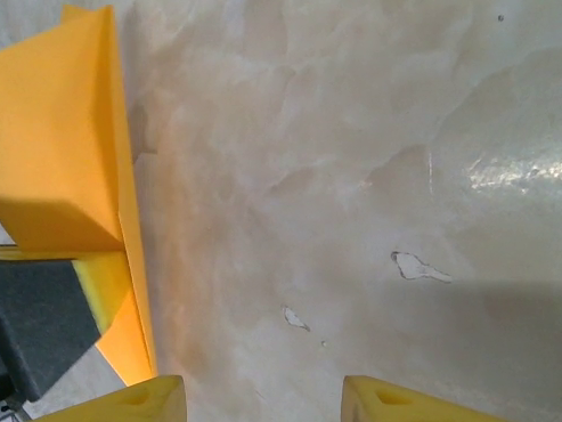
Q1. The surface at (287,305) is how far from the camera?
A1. 0.155 m.

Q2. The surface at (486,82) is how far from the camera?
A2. 0.099 m.

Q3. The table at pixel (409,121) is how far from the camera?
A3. 0.113 m.

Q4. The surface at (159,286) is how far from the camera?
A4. 0.226 m.

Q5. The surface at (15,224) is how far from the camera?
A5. 0.194 m.

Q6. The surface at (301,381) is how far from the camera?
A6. 0.155 m.

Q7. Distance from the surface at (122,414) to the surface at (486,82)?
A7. 0.097 m.

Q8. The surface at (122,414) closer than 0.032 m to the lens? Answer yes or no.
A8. No.

